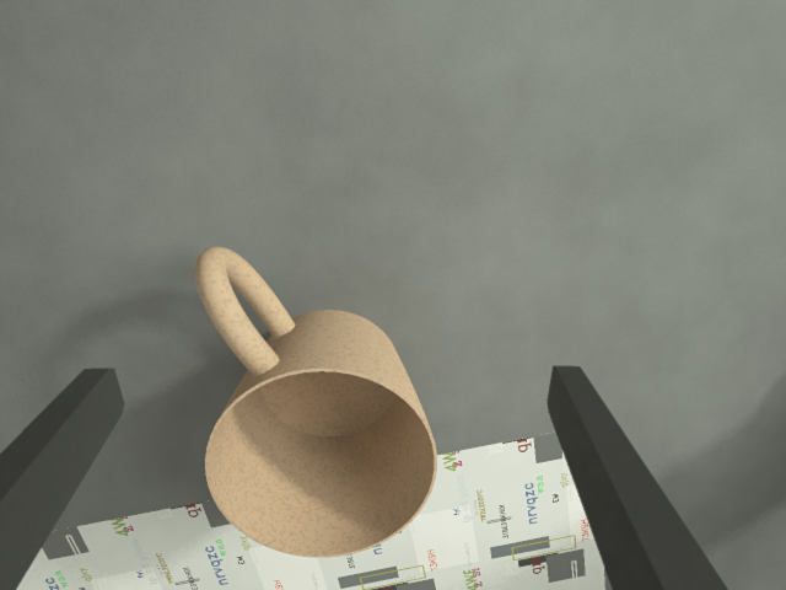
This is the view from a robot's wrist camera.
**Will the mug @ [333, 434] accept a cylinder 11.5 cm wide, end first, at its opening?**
No

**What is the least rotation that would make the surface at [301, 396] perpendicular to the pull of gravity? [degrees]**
0

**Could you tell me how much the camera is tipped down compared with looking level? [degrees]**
68

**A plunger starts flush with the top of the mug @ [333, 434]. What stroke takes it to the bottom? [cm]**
6.1

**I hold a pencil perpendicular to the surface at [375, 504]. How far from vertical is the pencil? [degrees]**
84

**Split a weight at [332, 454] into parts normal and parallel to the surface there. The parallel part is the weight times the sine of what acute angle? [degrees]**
83

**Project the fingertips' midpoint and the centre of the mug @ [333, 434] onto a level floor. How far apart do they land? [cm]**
7.2

